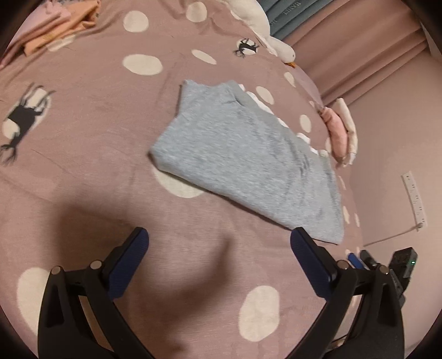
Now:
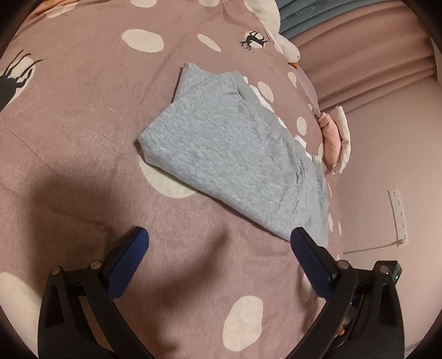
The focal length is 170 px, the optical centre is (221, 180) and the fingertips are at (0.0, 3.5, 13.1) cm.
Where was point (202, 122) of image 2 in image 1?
[204, 131]
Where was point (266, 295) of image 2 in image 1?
[281, 285]
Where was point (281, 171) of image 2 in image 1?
[284, 167]
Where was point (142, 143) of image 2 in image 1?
[154, 154]
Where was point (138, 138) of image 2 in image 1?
[150, 150]
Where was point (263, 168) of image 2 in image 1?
[265, 166]
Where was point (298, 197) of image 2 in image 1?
[304, 190]
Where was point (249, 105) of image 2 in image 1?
[247, 110]
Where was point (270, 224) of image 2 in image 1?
[277, 216]
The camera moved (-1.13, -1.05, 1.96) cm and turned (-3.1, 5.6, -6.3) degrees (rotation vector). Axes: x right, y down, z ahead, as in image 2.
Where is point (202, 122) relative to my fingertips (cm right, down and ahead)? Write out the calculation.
In image 1: (204, 131)
Lens distortion: small
With the camera's turn undone = (204, 131) rotated by (3.1, -5.6, 6.3) degrees = (193, 118)
Shift in x = 193 - 202 = -9 px, too small to triangulate
Depth ~ 16.2 cm
Right of the camera ~ -1.9 cm
Down from the camera ~ -5.8 cm
Offset = (right, down, depth) - fingertips = (-1.9, -5.8, 16.2) - (0.0, 3.5, 13.1) = (-1.9, -9.3, 3.1) cm
Between the fingers? no
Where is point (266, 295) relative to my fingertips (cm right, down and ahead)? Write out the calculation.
In image 1: (281, 285)
Lens distortion: too large to triangulate
Depth ~ 16.7 cm
Right of the camera ~ 5.4 cm
Down from the camera ~ 13.9 cm
Offset = (right, down, depth) - fingertips = (5.4, 13.9, 16.7) - (0.0, 3.5, 13.1) = (5.4, 10.4, 3.6) cm
Between the fingers? no
